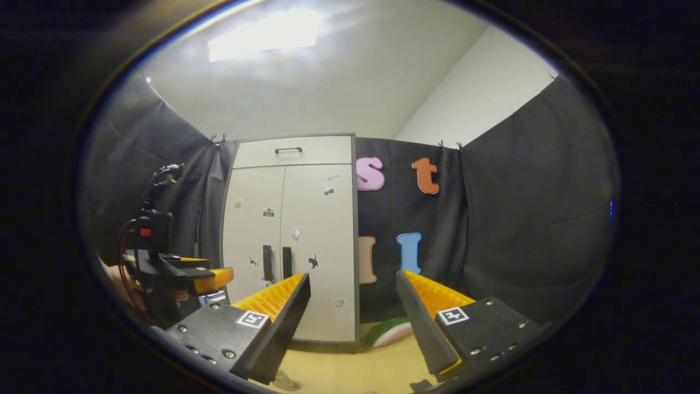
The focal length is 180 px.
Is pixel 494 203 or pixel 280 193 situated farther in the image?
pixel 494 203

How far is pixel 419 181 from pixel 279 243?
2.403 ft

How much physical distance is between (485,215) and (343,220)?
84.9 centimetres

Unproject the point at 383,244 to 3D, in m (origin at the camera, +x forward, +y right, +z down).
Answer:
(0.746, 0.146, 0.220)

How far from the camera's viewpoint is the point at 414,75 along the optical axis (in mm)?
1417

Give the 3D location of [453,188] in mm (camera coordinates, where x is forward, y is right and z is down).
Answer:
(921, 617, -86)

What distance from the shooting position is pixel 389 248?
2.454ft

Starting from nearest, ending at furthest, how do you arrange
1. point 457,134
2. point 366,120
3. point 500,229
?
point 500,229
point 457,134
point 366,120

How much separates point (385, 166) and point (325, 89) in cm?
153.1

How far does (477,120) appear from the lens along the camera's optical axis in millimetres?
1017

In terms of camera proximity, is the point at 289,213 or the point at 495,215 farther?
the point at 495,215

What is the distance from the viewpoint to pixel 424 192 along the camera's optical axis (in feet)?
2.80

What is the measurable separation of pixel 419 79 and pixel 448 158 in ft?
4.64

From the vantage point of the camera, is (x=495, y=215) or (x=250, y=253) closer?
(x=250, y=253)

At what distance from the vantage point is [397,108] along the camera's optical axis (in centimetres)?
204.5

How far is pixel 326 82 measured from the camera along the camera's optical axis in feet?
4.93

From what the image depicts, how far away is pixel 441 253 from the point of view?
788 mm

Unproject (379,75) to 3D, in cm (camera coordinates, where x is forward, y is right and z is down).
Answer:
(145.1, 31.5, -156.5)

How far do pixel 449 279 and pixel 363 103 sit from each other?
2.27m

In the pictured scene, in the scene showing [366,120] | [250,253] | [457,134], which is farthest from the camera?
[366,120]

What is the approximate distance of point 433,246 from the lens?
2.638 ft

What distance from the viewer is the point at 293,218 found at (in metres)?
0.49

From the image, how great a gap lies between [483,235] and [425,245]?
1.263 ft
